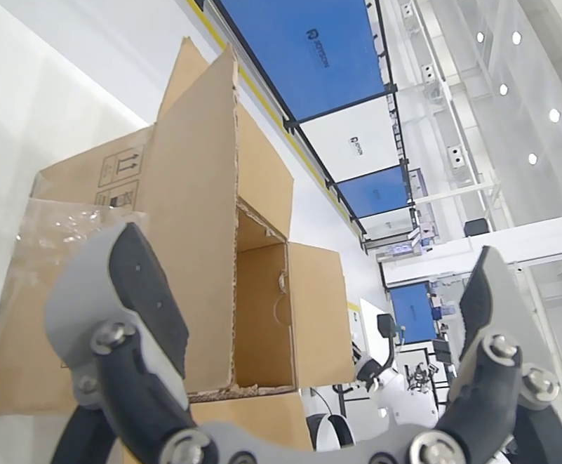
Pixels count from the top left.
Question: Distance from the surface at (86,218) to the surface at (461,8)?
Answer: ~26.7ft

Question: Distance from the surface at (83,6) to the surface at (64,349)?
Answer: ~5.6ft

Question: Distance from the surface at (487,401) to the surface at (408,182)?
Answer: ~15.3ft

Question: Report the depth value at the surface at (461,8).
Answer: ~20.0ft

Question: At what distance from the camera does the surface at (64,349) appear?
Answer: ~0.3ft

